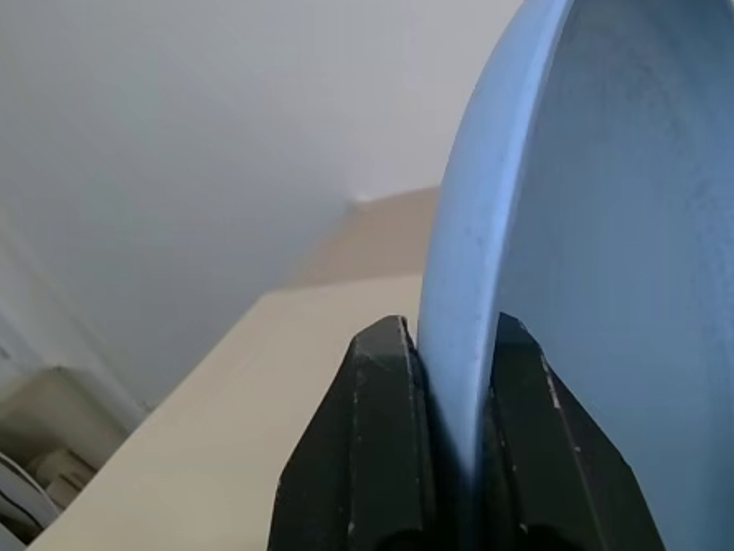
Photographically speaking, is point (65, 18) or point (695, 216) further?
point (65, 18)

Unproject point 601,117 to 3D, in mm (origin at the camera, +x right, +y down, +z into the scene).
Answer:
(52, -35, 144)

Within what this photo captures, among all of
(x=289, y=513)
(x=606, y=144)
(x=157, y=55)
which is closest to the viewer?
(x=289, y=513)

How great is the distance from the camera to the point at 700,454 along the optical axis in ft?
0.60

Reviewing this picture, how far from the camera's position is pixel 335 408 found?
0.07 meters

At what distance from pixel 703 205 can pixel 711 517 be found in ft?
0.29

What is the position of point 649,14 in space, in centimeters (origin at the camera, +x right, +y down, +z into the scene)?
(6.3, -5.8, 14.6)

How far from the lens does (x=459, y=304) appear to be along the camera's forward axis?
7.2cm

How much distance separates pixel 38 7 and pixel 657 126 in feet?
3.10

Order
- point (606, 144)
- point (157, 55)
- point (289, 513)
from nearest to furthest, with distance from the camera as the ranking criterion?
point (289, 513) < point (606, 144) < point (157, 55)

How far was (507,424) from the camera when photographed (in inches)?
2.55

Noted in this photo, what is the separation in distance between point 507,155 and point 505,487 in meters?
0.04

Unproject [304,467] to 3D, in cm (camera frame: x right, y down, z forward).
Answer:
(-0.6, 1.9, 6.3)

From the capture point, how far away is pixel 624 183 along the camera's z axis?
15.7cm

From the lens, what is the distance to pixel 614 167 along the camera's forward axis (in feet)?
0.50

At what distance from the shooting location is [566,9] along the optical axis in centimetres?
8.3

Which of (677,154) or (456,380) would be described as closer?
(456,380)

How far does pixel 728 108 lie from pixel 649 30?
0.161ft

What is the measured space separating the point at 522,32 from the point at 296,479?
0.06 metres

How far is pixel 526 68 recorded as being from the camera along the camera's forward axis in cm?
7.8

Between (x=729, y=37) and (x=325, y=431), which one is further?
(x=729, y=37)

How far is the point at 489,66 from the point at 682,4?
0.09 meters

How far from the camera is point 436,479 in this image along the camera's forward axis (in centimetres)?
6.9
